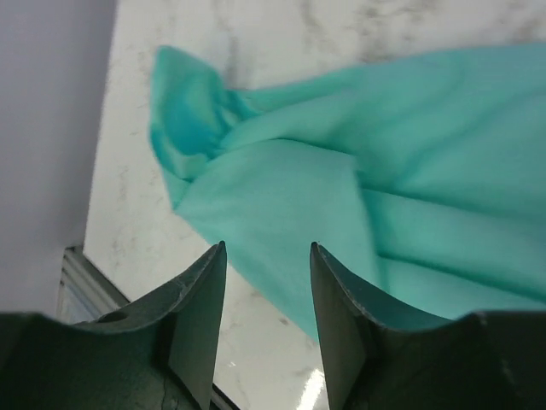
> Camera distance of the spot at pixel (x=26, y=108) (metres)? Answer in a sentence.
The distance from the camera to the spot at pixel (x=26, y=108) is 0.504 m.
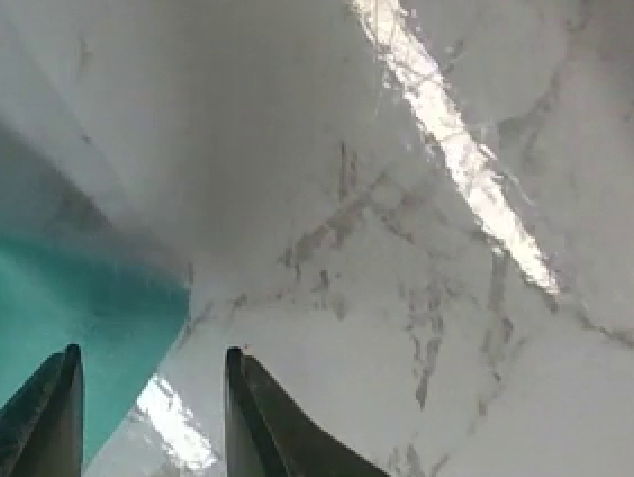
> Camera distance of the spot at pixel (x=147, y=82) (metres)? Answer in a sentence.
The distance from the camera to the spot at pixel (x=147, y=82) is 0.149 m.
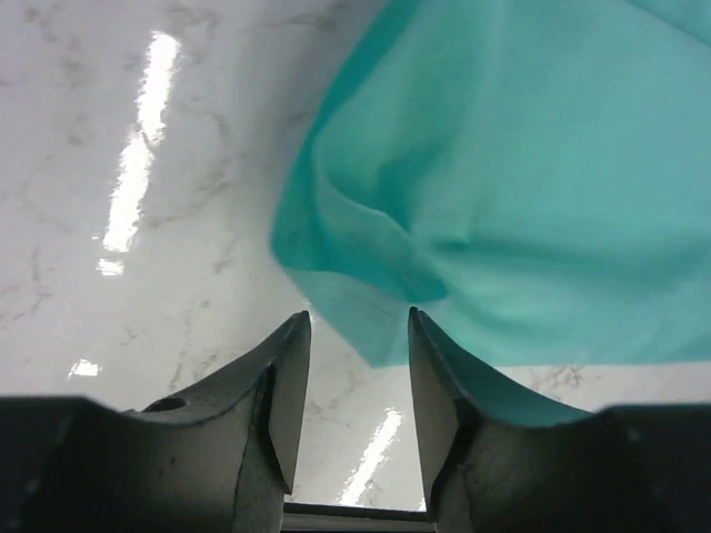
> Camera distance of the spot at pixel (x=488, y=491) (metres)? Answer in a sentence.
The distance from the camera to the spot at pixel (x=488, y=491) is 0.061 m.
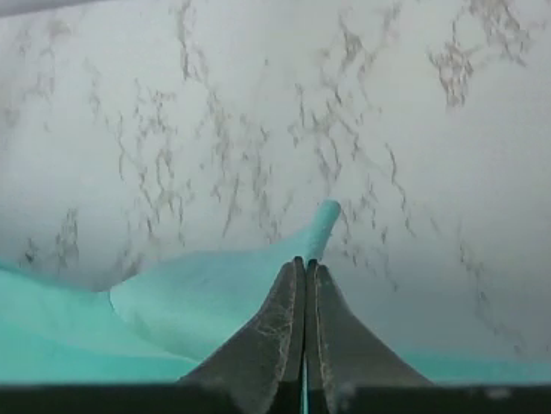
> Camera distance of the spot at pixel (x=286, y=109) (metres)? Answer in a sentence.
The distance from the camera to the spot at pixel (x=286, y=109) is 0.430 m.
